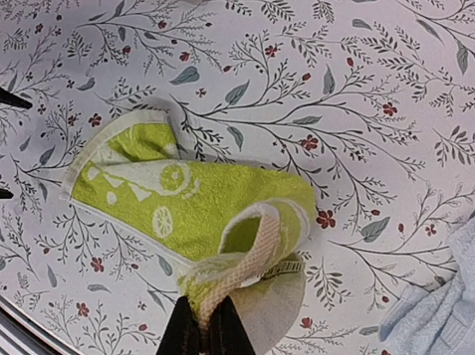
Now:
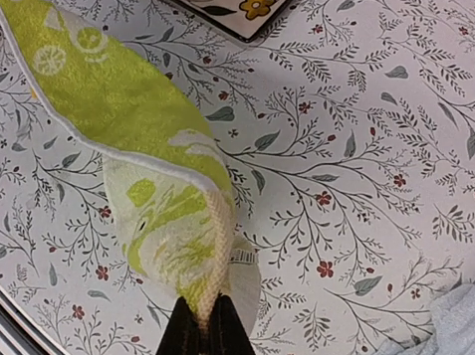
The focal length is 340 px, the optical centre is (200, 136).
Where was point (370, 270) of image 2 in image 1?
[376, 212]
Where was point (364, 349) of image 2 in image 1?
[385, 299]
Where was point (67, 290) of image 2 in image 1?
[68, 289]
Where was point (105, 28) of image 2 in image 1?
[58, 18]
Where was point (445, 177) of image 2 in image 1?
[440, 97]
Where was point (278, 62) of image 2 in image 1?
[235, 10]
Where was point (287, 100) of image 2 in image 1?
[251, 47]
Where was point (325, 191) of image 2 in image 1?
[309, 135]
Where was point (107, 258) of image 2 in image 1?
[98, 248]
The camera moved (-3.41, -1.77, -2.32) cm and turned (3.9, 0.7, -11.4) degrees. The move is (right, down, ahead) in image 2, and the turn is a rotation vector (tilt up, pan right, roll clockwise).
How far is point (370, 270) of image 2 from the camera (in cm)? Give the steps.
In image 1: (376, 212)
Lens distortion: too large to triangulate
Estimated depth ≈ 30.6 cm
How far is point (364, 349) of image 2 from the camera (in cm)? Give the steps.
In image 1: (385, 299)
Lens distortion: too large to triangulate
Estimated depth ≈ 27.9 cm
